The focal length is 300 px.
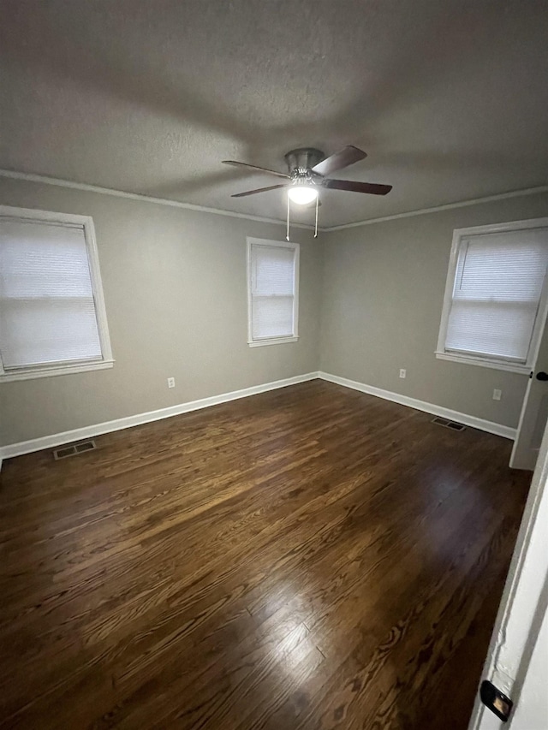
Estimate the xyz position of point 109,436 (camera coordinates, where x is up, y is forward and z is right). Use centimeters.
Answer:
(-77, 321, -177)

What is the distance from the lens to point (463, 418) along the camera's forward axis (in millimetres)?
3508

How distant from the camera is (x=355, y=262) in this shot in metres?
4.35

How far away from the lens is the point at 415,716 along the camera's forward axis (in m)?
1.13

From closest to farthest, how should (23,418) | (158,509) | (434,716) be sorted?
(434,716) → (158,509) → (23,418)

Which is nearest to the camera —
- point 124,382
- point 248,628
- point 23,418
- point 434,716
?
point 434,716

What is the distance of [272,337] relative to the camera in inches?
177

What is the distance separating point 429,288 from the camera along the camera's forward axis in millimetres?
3613

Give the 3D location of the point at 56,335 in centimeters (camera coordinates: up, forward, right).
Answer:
(29, 291, -212)

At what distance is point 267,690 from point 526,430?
272cm

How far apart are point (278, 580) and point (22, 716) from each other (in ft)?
3.63

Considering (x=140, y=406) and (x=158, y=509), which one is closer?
(x=158, y=509)

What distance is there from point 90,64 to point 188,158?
95cm

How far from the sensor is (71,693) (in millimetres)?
1180

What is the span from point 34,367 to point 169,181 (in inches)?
84.5

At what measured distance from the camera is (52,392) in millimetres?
2945

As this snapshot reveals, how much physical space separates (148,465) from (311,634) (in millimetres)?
1883

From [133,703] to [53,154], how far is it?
3.20 m

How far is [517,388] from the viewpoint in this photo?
3.09 m

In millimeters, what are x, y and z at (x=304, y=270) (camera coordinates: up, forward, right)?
(1461, 4578, 467)

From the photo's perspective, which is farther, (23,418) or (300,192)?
(23,418)

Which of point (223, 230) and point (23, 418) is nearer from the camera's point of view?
point (23, 418)

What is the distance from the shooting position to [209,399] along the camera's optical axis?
4020mm
